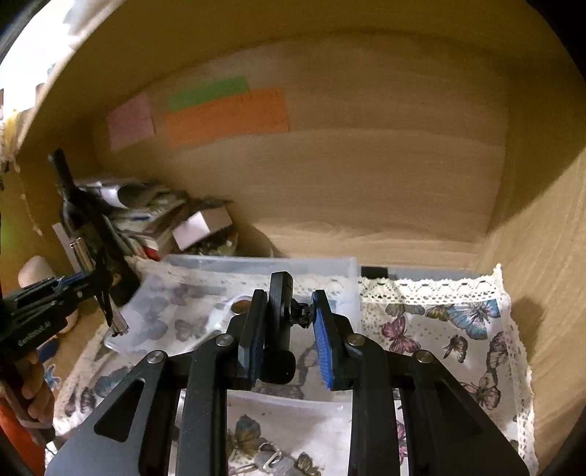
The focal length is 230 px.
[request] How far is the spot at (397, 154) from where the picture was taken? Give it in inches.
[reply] 9.9 inches
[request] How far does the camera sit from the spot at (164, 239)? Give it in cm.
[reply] 32.3 centimeters
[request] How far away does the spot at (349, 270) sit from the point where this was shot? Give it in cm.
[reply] 23.7 centimeters
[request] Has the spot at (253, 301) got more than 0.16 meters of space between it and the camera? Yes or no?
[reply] no
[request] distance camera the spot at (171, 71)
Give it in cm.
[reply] 24.1 centimeters
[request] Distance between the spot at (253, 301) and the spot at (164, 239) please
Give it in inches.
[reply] 11.2 inches
